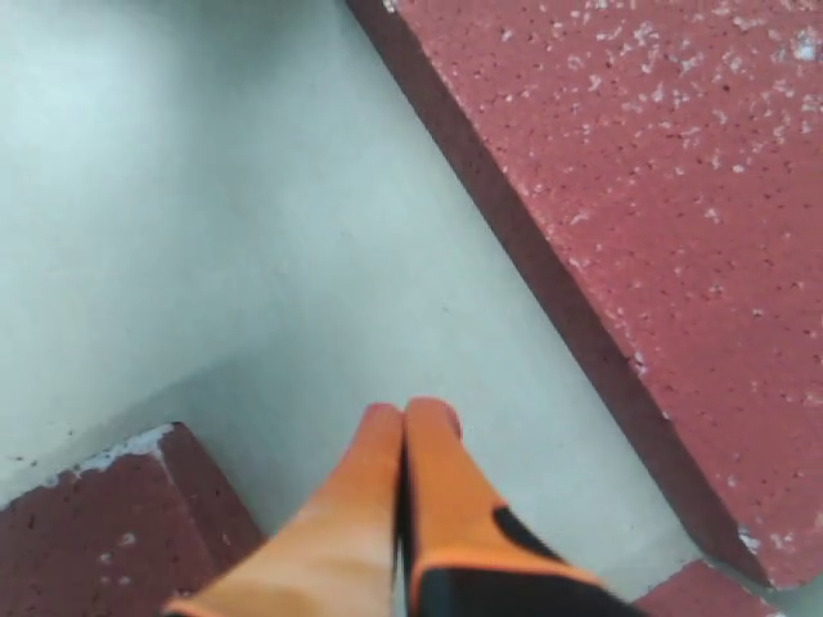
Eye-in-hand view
How should the TCP move, along its own three axes, to reach the large brick near (668, 193)?
A. left 7.3 cm, down 3.3 cm, forward 7.2 cm
B. left 7.3 cm, up 3.3 cm, forward 7.2 cm
C. right 7.3 cm, up 3.3 cm, forward 7.2 cm
D. right 7.3 cm, down 3.3 cm, forward 7.2 cm
C
